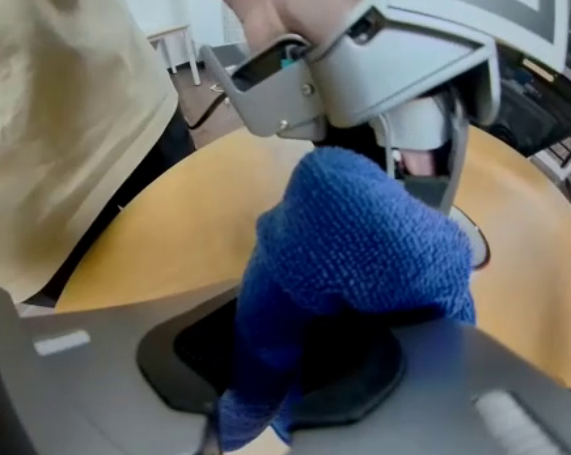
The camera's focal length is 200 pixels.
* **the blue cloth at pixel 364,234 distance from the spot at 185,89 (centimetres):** 264.9
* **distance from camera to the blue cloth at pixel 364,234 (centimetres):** 4.7
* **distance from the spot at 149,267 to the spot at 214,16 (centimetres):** 358.1
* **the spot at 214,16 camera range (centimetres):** 174.7
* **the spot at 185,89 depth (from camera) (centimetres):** 178.8
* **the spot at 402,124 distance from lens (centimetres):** 6.6
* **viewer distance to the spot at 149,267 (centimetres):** 16.6
